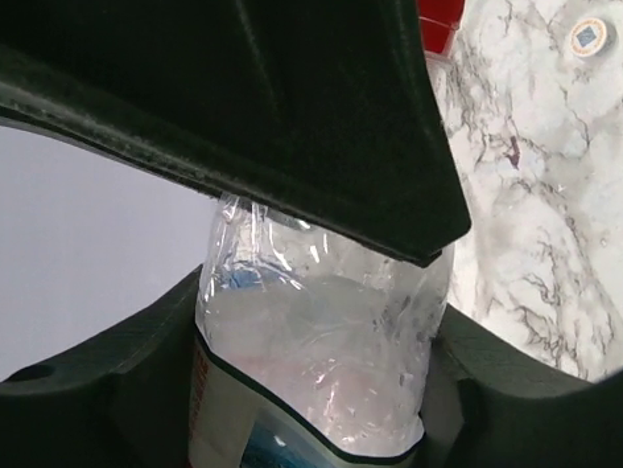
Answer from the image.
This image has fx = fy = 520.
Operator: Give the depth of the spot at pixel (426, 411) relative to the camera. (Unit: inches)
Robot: 4.0 inches
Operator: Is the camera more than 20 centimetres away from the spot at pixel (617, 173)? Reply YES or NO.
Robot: YES
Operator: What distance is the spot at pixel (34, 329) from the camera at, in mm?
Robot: 654 millimetres
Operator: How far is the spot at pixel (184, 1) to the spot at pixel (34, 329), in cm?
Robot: 68.8 centimetres
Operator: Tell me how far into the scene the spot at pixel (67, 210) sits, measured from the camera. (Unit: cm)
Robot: 69.8 centimetres
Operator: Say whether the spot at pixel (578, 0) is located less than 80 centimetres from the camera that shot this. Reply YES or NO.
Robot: YES
